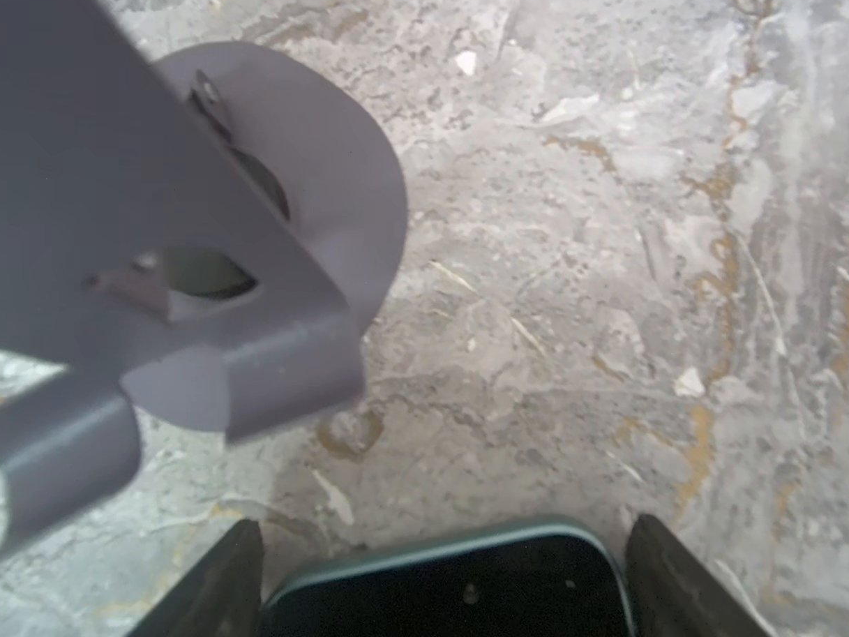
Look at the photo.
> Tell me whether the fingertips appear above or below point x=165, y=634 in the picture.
above
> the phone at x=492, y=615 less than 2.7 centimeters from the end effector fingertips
yes
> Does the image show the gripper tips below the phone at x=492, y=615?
no
